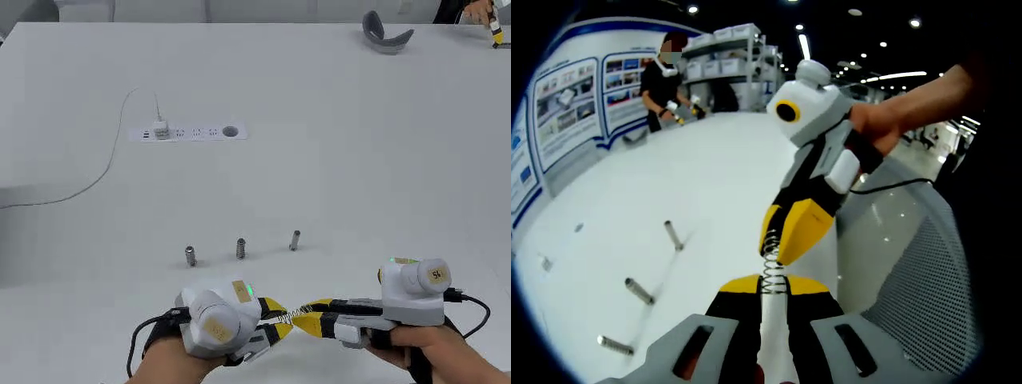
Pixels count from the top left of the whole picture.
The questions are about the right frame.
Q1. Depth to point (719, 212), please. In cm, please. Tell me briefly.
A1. Point (719, 212) sits 32.2 centimeters from the camera.

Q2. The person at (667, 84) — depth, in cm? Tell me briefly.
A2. From the viewpoint of this photo, the person at (667, 84) is 95.9 centimeters away.

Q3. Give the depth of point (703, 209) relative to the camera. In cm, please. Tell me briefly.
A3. In this image, the depth of point (703, 209) is roughly 32.7 centimeters.

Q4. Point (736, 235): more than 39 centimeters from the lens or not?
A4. No.

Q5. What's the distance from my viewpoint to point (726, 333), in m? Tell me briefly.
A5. The camera is separated from point (726, 333) by 0.045 meters.

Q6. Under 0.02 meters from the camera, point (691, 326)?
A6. No.

